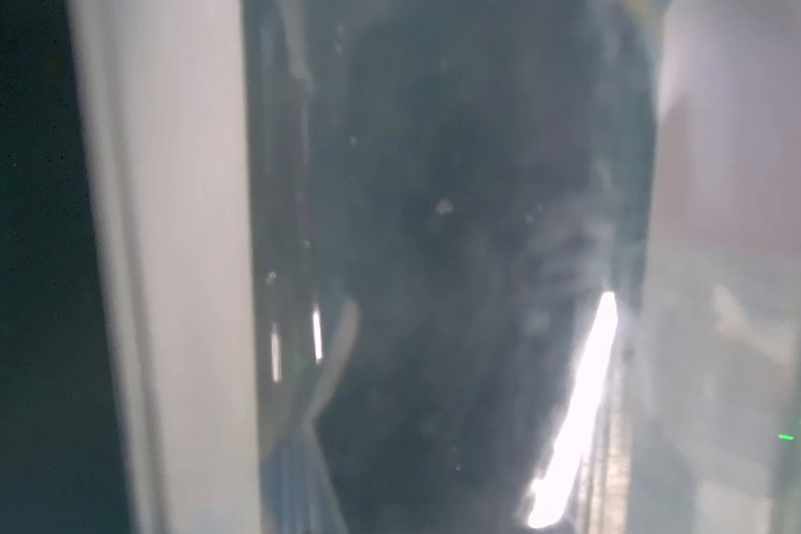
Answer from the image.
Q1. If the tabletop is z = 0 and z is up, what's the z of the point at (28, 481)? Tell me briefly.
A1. Its height is 0.0 centimetres.

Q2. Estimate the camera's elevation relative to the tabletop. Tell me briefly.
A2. It's 9.8 centimetres up.

